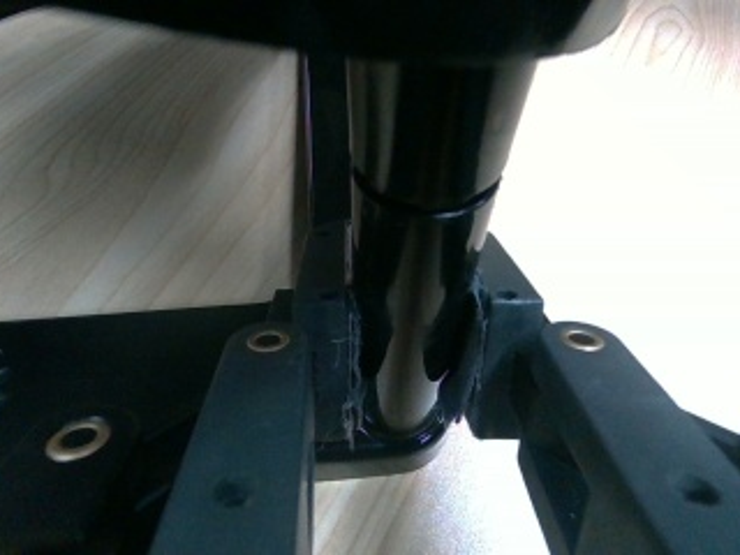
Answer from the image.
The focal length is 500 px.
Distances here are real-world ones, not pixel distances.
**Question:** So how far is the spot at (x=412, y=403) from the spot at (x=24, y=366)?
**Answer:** 8.4cm

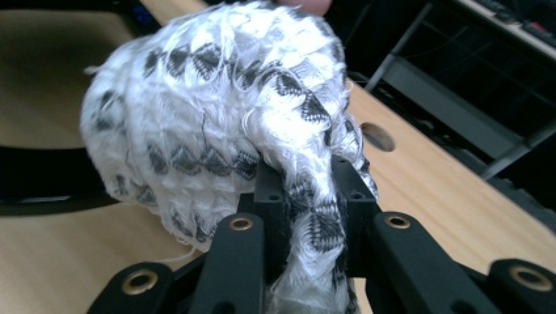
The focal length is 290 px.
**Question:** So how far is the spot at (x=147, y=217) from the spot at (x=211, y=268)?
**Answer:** 14.0cm

